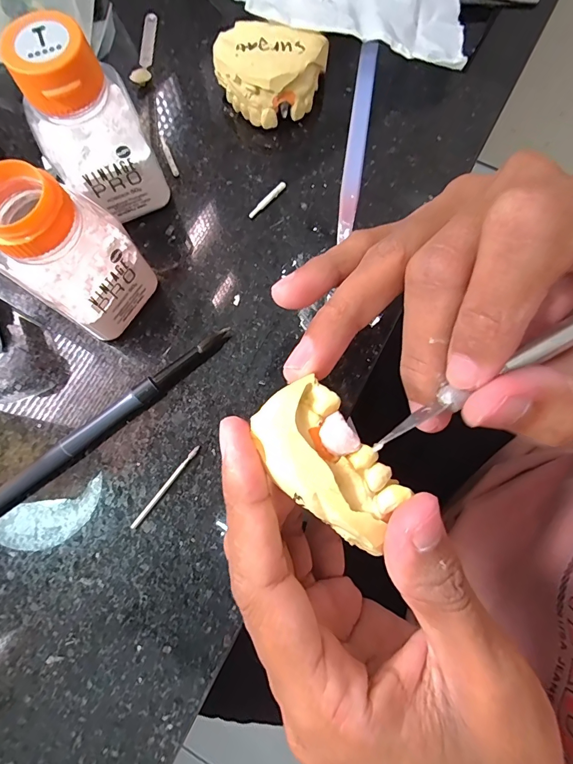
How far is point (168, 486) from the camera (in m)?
0.163
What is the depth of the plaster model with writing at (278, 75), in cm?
20.2
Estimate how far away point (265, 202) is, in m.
0.195
